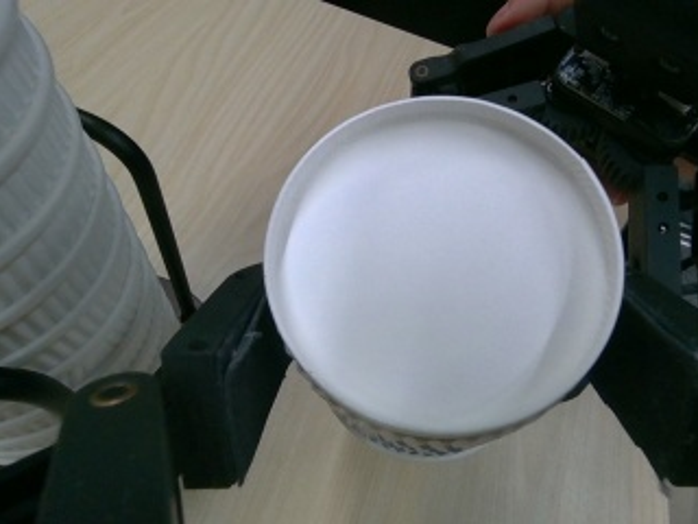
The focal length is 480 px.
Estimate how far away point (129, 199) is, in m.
0.27
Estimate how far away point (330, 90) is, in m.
0.36
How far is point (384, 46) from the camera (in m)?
0.40
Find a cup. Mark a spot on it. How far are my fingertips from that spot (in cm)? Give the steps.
Where the fingertips would meet: at (429, 293), depth ≈ 11.4 cm
Cup: at (443, 254), depth ≈ 7.8 cm
Ahead = object depth − fingertip depth = 7.8 − 11.4 = -3.6 cm
Right of the fingertips ≈ -0.1 cm
Down from the fingertips ≈ -0.9 cm
Distance = √(ahead² + right² + down²) = √((-3.6)² + (-0.1)² + (-0.9)²) = 3.7 cm
